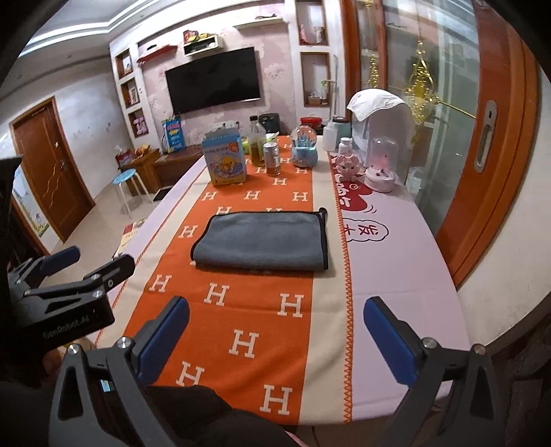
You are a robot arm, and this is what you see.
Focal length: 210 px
Input: What's the overall length of the grey towel at pixel (247, 239)? (Unit: cm) No need to be exact.
Output: 30 cm
Input: Can you see whether the orange table runner at pixel (245, 343) or the grey towel at pixel (247, 239) is farther from the camera?
Output: The grey towel
